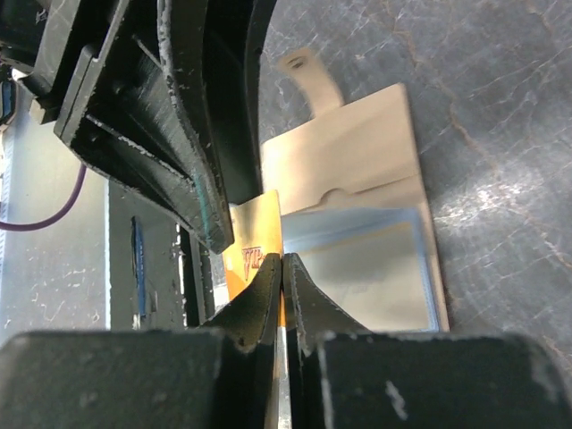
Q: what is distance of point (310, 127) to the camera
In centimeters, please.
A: 26.2cm.
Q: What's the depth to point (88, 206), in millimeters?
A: 457mm.
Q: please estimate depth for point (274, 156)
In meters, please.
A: 0.278m.
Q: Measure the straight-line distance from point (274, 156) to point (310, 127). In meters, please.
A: 0.034m.
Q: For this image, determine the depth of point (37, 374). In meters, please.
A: 0.031m.
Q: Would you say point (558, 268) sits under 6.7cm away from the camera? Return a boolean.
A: False
